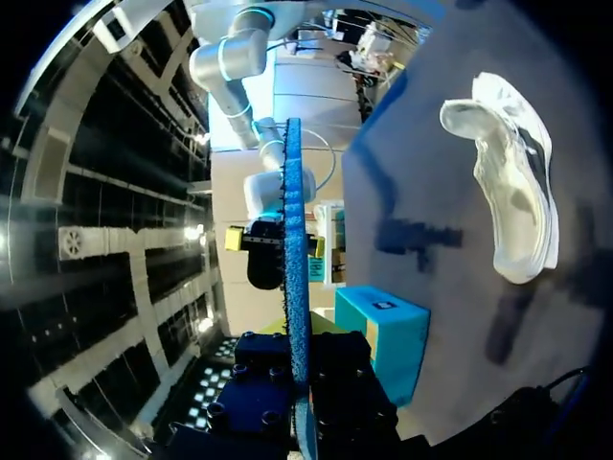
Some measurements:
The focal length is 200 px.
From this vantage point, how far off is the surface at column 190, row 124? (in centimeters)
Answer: About 503.6 cm from the camera.
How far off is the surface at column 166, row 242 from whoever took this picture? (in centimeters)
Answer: Roughly 461.7 cm.
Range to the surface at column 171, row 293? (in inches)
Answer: Somewhere near 184.4 in.
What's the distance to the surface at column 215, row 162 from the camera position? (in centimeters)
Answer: I'd estimate 199.5 cm.
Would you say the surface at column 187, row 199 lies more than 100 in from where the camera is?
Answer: Yes
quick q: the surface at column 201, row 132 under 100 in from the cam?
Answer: No
